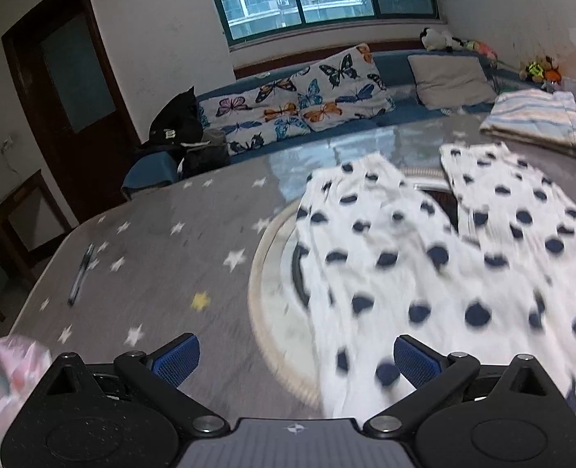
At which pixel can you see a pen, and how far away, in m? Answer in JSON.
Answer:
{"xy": [80, 273], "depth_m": 0.381}

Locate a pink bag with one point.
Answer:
(5, 379)

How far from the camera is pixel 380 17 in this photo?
7.179ft

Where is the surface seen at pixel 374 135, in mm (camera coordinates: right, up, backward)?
(154, 181, -518)

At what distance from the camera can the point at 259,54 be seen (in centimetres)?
216.9

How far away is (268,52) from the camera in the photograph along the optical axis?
85.39 inches

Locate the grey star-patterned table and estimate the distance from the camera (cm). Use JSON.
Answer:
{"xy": [164, 270], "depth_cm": 33.4}

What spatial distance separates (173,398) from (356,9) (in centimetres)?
305.6

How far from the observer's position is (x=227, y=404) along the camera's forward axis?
0.600 feet

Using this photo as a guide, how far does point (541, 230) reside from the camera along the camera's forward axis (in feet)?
0.731

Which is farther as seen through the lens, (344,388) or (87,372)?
(344,388)

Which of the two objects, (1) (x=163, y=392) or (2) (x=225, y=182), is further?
(2) (x=225, y=182)

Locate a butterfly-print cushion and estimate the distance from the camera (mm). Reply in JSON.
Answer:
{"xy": [307, 102], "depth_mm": 1706}

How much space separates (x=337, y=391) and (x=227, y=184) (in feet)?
1.258

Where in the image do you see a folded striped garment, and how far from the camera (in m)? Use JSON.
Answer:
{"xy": [536, 118], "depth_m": 0.373}

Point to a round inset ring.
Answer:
[263, 285]

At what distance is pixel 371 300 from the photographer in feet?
0.735

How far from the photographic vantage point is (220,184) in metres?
0.491

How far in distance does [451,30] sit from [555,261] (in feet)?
9.983

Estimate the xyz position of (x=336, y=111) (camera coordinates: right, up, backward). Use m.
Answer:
(0.279, 0.724, -1.675)

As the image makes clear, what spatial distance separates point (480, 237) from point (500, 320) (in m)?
0.099

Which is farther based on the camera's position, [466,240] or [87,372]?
[466,240]

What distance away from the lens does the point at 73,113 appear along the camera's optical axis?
192.7cm
